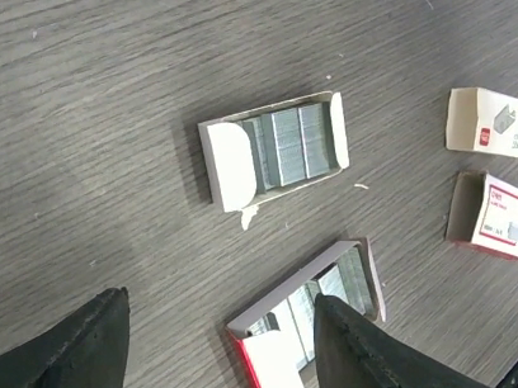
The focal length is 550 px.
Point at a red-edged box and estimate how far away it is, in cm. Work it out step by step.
Position in the image: (495, 208)
Opposite edges: (486, 251), (504, 183)
Apparent size = √((504 − 486)² + (251 − 183)²) = 70 px
Physical size ≈ 3.7 cm
Depth = focal length × physical size / apparent size = 550 × 3.7 / 70 = 29.1 cm
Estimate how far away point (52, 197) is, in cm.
16.0
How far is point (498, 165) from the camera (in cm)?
31.4
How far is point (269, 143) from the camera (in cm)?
19.1
